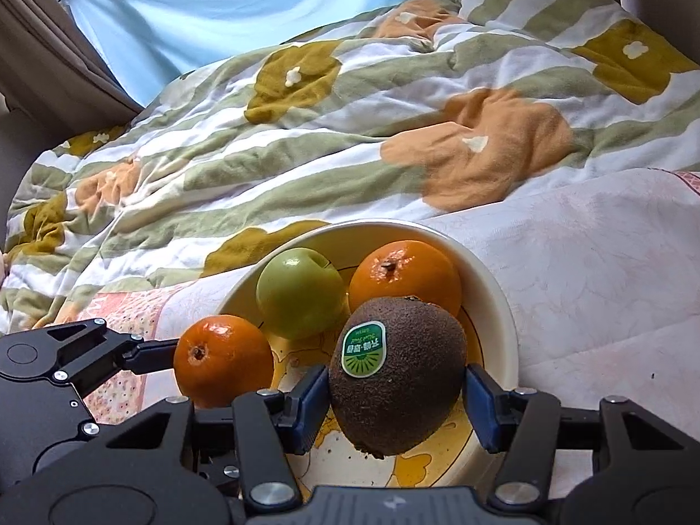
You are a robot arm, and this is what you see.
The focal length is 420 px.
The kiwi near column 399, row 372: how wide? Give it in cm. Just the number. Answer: 4.3
